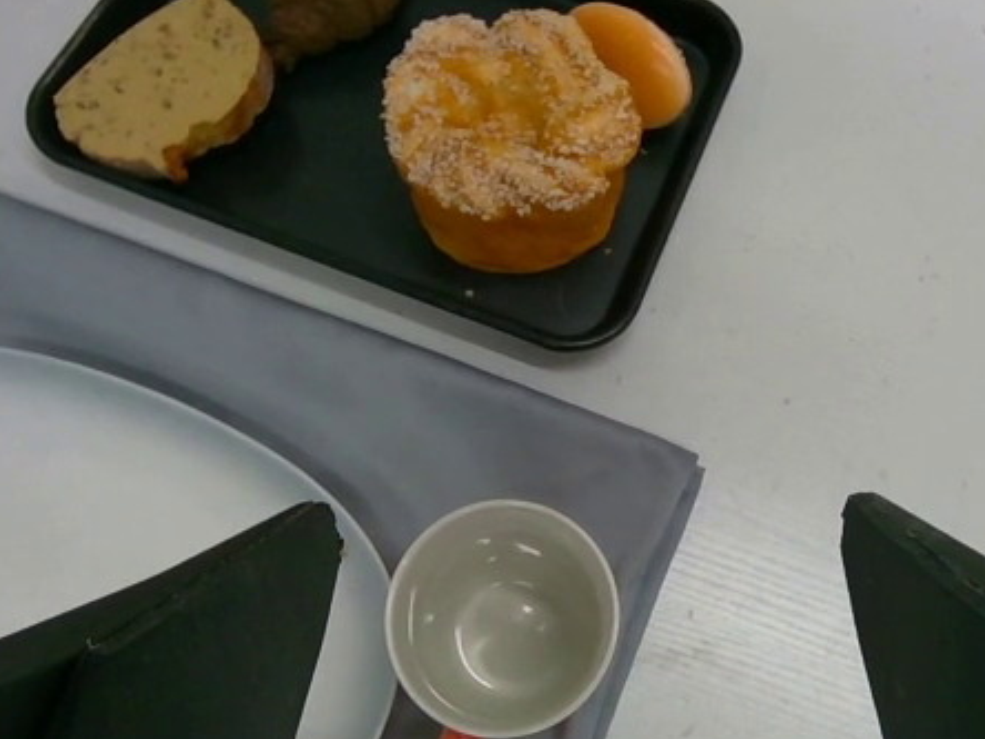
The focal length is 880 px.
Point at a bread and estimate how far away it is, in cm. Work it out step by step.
Location: (183, 81)
Endpoints: (92, 156), (253, 28)
Span in pixels = sqrt((253 - 92)^2 + (156 - 28)^2) = 206 px
Actual span: about 10.5 cm
Depth = focal length * actual span / span in pixels = 880 * 10.5 / 206 = 44.9 cm
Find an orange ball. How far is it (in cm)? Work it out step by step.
Location: (637, 47)
Endpoints: (607, 3), (678, 113)
Span in pixels = sqrt((678 - 607)^2 + (113 - 3)^2) = 131 px
Actual span: about 6.8 cm
Depth = focal length * actual span / span in pixels = 880 * 6.8 / 131 = 45.7 cm
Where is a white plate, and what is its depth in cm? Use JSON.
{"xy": [65, 484], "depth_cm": 39.9}
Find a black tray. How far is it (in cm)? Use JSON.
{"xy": [311, 185], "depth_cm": 47.0}
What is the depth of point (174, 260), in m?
0.441
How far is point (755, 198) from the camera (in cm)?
48.8
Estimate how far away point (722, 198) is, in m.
0.487
